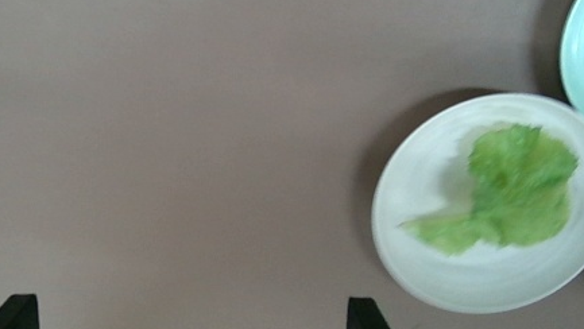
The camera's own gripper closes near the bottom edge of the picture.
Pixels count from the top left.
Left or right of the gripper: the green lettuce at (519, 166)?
right
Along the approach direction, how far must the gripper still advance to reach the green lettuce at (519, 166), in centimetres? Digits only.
32.0
